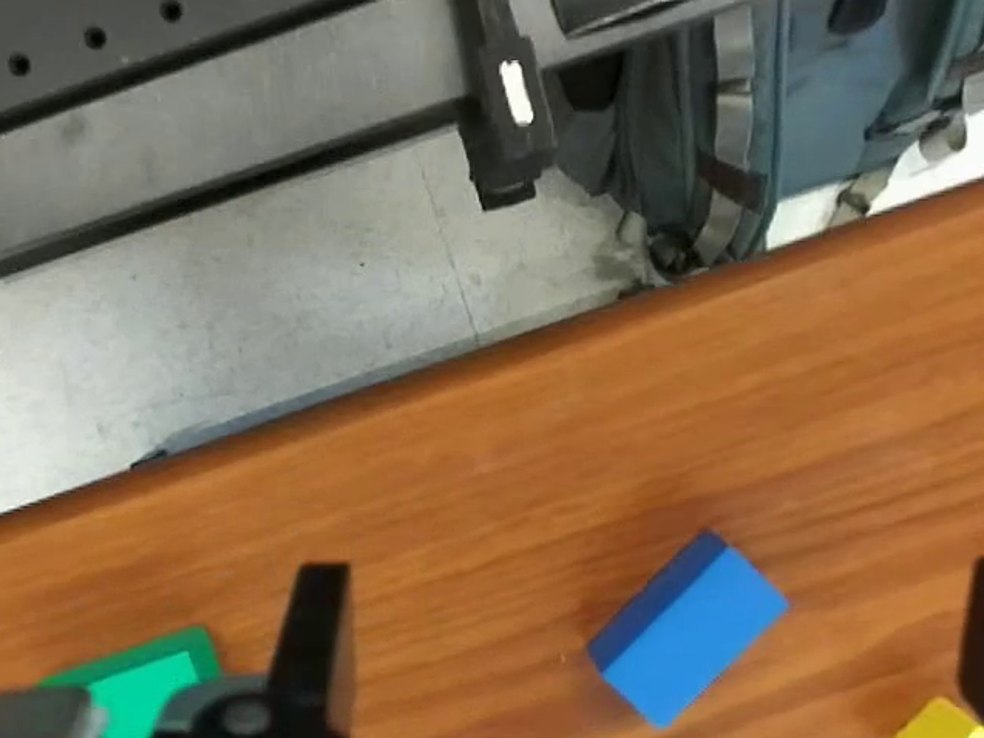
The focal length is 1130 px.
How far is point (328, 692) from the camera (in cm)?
12.4
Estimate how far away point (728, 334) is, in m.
0.371
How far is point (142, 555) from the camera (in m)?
0.379
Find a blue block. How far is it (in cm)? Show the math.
Position in the image: (688, 627)
Endpoints: (619, 694), (750, 563)
Span in pixels = sqrt((750 - 619)^2 + (694 - 563)^2) = 185 px
Physical span: about 6.0 cm
Depth = focal length * physical span / span in pixels = 1130 * 6.0 / 185 = 36.6 cm
